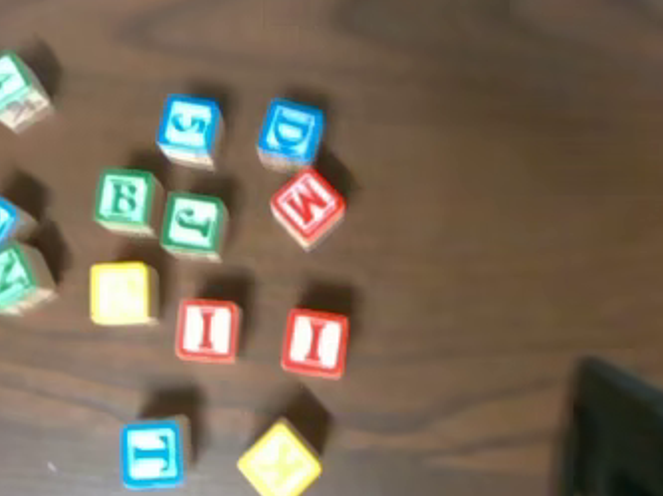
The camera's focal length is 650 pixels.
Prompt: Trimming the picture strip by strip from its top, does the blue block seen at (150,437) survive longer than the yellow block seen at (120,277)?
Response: yes

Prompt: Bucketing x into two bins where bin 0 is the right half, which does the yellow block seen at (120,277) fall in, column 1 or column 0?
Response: column 1

